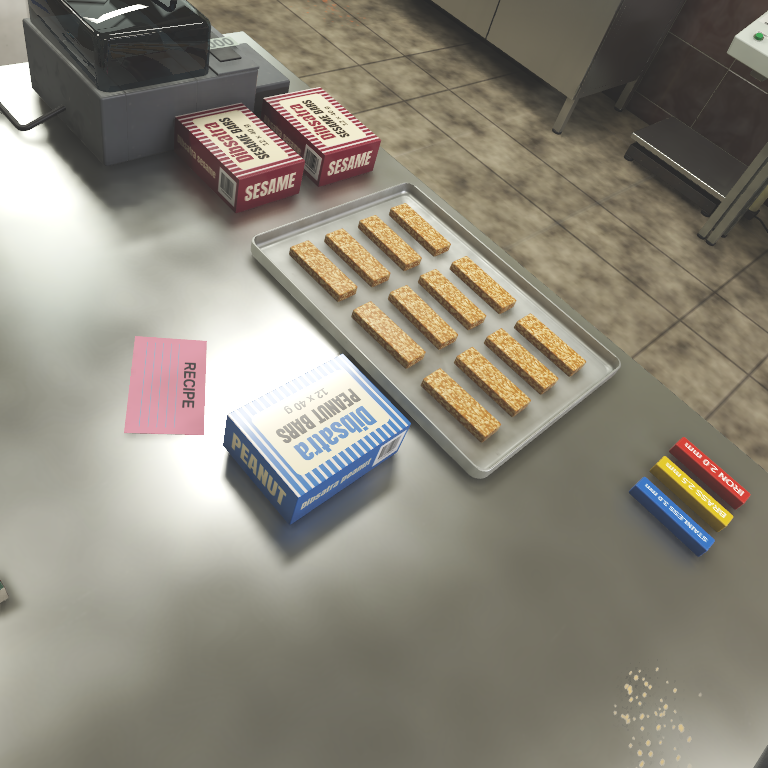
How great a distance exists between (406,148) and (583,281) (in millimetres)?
898

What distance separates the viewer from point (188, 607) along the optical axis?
1.916 feet

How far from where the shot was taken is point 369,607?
625 millimetres

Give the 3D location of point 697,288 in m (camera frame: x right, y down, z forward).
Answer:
(1.222, -0.372, 2.659)

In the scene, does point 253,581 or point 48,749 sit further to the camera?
point 253,581

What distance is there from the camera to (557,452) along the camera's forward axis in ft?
2.621

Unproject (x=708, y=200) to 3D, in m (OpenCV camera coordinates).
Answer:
(1.424, -0.805, 2.993)

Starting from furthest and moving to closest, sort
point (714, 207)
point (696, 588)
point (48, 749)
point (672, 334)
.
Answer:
point (714, 207)
point (672, 334)
point (696, 588)
point (48, 749)

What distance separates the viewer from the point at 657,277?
2636 mm

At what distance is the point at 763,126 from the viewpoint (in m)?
3.114

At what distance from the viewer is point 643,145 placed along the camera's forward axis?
3.085 meters

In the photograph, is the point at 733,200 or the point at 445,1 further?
the point at 445,1

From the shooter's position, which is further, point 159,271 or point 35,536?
point 159,271

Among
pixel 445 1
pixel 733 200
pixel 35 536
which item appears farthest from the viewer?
pixel 445 1

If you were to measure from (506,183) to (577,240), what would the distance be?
0.384 meters

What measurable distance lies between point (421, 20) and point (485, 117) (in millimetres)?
887

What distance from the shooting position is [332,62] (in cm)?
304.4

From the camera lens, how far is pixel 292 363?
781mm

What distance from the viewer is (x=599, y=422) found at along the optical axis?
84.7cm

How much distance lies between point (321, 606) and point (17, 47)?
1.847 meters

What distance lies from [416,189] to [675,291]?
190.7 cm

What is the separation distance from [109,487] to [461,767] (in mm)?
393

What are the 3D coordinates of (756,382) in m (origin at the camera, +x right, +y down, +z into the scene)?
(1.303, -0.005, 2.385)
